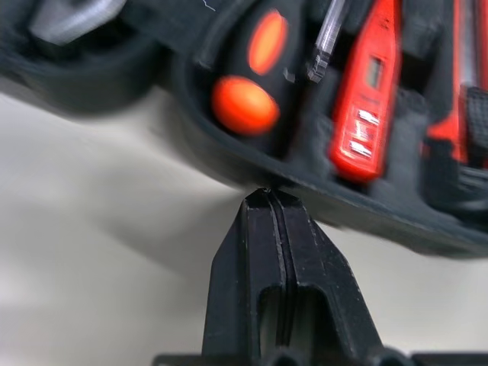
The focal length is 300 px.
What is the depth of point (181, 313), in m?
0.09
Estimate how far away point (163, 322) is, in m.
0.09
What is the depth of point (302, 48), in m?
0.12
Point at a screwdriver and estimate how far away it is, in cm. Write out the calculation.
Position in the image: (363, 108)
Opposite edges: (341, 85), (394, 94)
Size in the image = √((394 − 341)² + (94 − 85)²) = 54 px
True size ≈ 2.0 cm
Distance = focal length × true size ÷ size in the image = 300 × 2.0 ÷ 54 = 11.1 cm
